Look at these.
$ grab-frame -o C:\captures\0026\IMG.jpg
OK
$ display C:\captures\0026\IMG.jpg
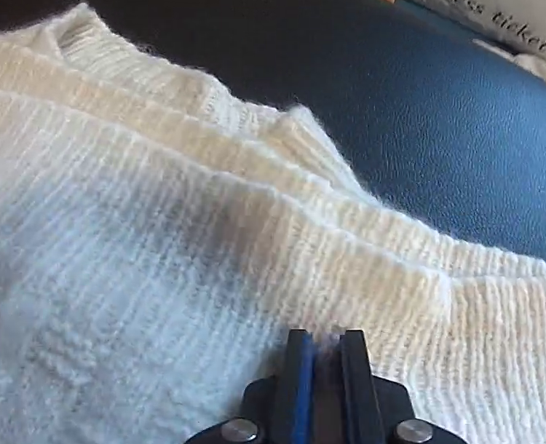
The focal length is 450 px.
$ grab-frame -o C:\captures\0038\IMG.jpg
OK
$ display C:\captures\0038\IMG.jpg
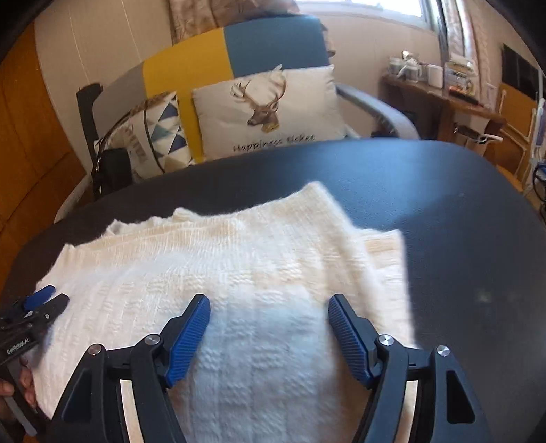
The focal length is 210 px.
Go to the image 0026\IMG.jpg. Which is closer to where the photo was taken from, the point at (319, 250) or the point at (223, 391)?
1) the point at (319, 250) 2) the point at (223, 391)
2
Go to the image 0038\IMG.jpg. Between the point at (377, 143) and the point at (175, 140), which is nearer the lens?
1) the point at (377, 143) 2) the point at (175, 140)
1
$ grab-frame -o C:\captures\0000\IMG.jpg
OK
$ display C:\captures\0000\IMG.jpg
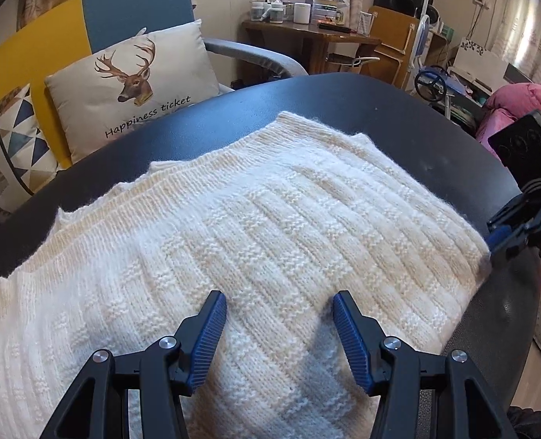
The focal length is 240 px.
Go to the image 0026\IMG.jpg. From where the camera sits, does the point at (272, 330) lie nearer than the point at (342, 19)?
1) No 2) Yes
2
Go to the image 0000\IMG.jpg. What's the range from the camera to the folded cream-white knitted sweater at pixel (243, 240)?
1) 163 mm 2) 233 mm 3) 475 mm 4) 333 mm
1
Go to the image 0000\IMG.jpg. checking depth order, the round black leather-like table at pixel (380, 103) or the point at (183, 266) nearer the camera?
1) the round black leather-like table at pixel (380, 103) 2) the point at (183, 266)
2
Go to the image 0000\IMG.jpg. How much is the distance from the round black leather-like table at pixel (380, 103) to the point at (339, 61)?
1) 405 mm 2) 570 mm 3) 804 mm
3
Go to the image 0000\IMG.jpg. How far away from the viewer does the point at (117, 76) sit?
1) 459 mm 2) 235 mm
1
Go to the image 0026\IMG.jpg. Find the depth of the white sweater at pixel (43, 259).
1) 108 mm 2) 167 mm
1
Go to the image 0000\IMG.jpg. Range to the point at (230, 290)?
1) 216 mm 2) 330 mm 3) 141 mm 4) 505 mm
3
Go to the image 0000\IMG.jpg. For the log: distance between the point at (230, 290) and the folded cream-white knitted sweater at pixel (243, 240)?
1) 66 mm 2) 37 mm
2
